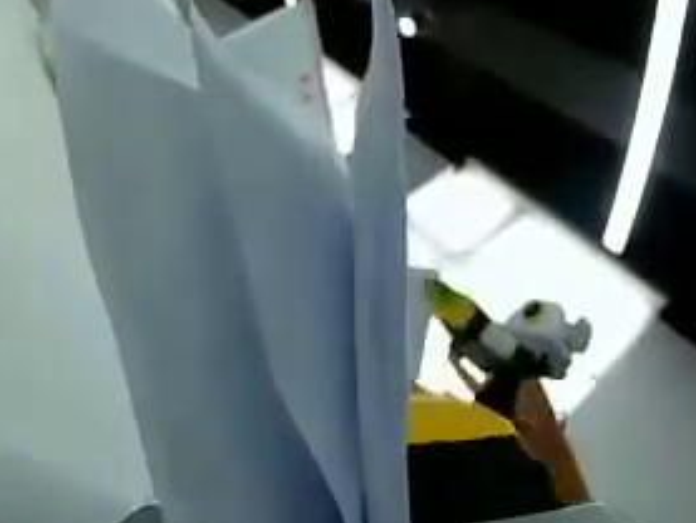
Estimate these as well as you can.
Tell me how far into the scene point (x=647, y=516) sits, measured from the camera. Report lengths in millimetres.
Approx. 2122 millimetres
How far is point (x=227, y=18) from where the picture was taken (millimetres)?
Approx. 5166 millimetres
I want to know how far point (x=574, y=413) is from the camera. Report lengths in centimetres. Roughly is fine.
Approx. 256 centimetres
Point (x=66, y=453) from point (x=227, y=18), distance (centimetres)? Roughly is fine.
Approx. 580 centimetres
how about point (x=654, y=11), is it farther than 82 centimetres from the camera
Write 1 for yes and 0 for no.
1
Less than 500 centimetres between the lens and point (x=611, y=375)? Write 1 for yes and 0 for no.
1
